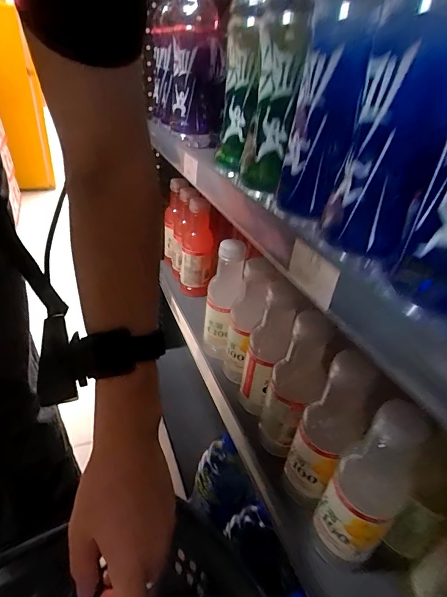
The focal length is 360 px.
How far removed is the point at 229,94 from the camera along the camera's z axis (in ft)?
1.251

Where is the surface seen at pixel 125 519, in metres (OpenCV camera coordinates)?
(-0.070, 0.157, 0.257)

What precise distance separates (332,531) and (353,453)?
0.276 feet

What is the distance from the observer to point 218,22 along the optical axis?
49.7 cm

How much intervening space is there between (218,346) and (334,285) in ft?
1.194

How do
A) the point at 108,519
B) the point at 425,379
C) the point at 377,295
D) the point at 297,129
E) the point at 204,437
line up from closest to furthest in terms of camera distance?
the point at 425,379 → the point at 377,295 → the point at 108,519 → the point at 297,129 → the point at 204,437

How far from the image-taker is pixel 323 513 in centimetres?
36.3

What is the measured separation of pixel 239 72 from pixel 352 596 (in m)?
0.558

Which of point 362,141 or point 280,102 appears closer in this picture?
point 362,141

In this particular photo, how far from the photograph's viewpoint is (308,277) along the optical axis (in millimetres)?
274

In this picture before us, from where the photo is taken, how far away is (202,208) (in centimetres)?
67.4

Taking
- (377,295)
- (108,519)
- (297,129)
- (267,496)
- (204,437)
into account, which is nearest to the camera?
(377,295)

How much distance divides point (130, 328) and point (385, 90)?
0.765 feet

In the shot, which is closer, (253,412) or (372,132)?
(372,132)

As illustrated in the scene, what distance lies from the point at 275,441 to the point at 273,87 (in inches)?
15.67

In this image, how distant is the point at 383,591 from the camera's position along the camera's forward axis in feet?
1.200

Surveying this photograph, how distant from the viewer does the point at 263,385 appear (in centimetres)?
49.4

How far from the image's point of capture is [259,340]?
0.475 meters

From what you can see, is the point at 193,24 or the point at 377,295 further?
the point at 193,24

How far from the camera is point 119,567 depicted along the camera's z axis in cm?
25.1

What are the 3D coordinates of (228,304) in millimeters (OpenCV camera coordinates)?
(8, 9, 549)

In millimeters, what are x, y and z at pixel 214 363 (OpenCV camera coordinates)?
(-15, 109, 605)

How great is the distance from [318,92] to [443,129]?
0.359 ft
